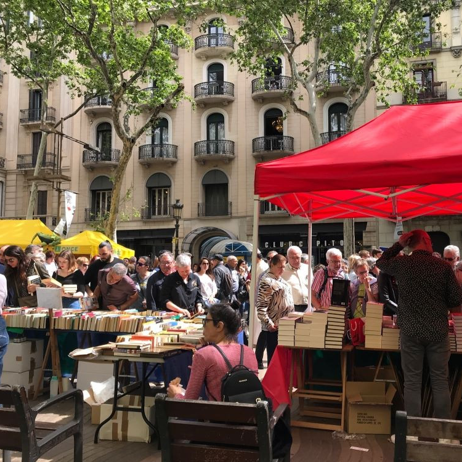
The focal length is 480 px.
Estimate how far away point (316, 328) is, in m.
4.789
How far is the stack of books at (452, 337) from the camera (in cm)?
462.5
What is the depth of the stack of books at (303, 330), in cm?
482.4
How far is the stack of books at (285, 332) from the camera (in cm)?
484.4
